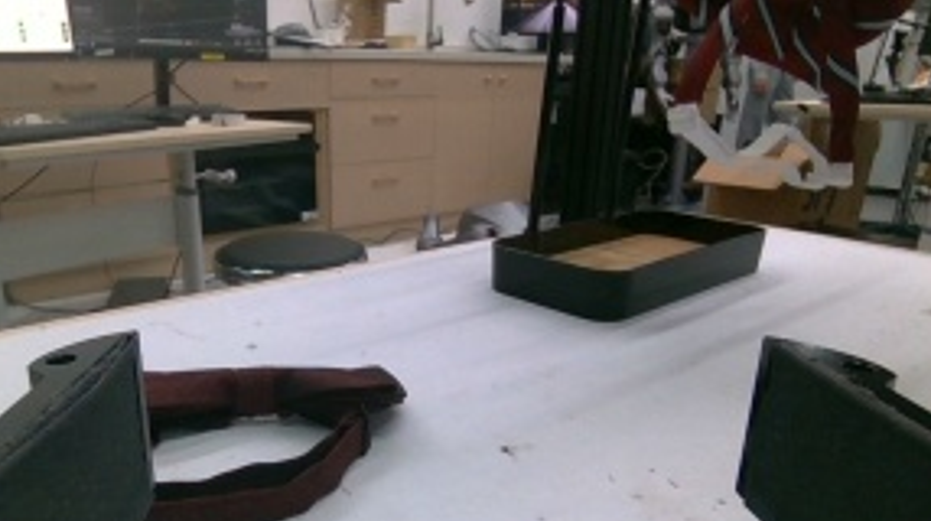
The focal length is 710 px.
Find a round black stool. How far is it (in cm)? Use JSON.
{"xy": [265, 255], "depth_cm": 142.0}
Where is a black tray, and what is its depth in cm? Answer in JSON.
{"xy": [600, 294], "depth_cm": 39.8}
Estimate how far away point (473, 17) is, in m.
3.598
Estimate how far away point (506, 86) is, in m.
3.381
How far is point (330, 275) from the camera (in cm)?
48.9
